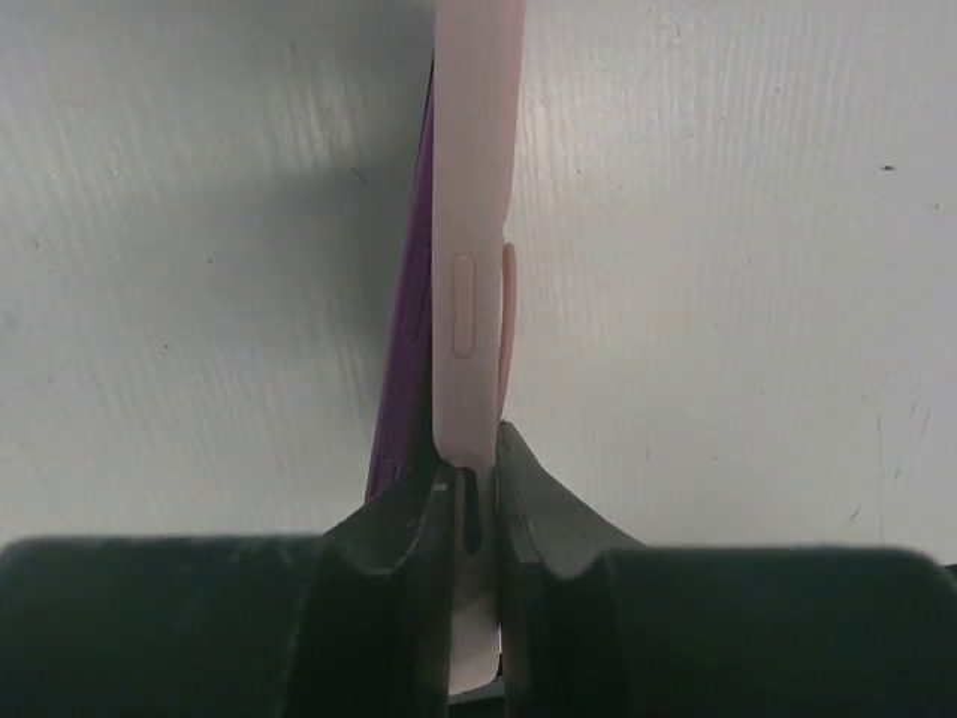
Question: How distant is the phone @ (476,225) from the gripper fingertips?
a. 15.1 cm b. 6.7 cm c. 10.0 cm d. 4.4 cm
Answer: b.

